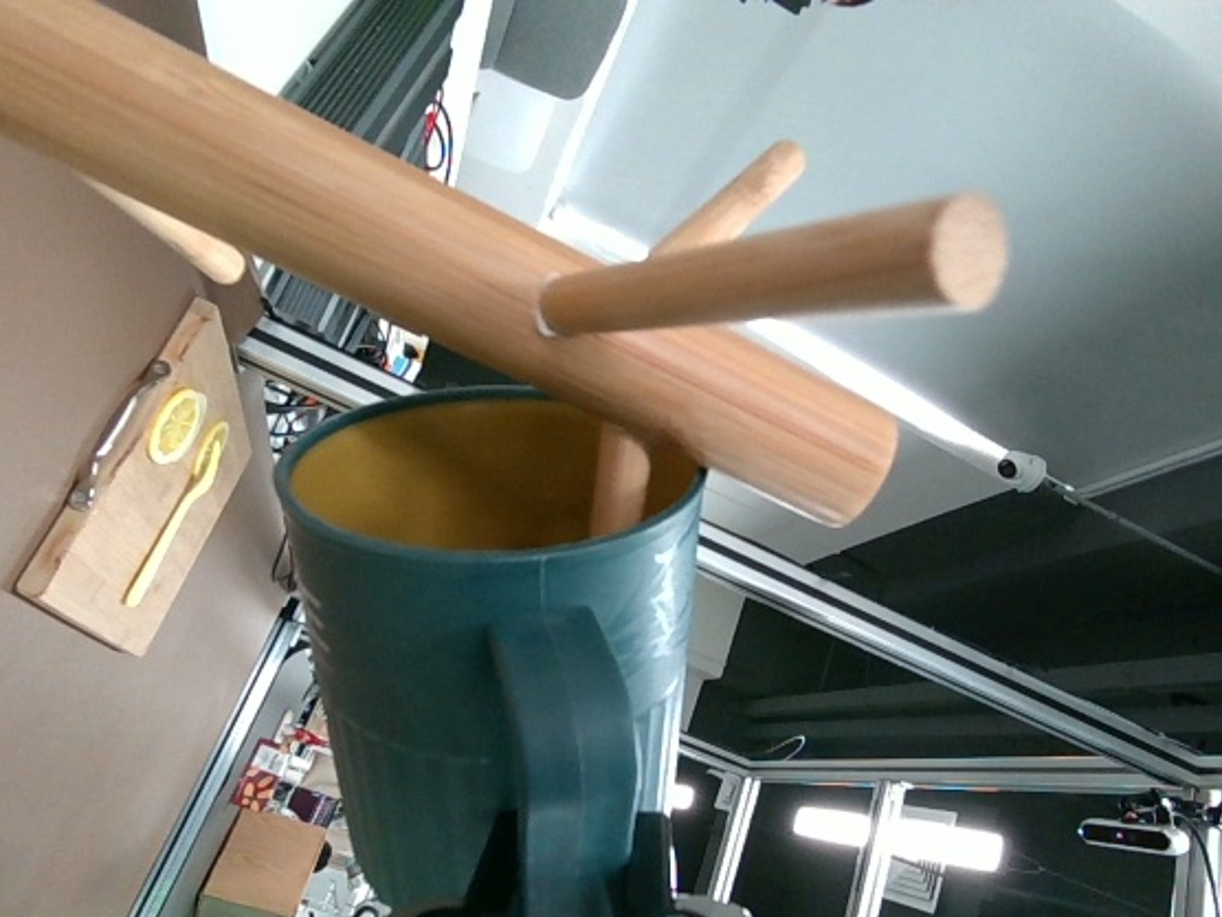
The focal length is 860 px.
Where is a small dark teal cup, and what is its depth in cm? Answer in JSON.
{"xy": [502, 649], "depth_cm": 12.0}
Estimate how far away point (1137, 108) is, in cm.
245.4
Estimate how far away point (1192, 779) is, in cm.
104.6
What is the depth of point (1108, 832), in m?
1.019
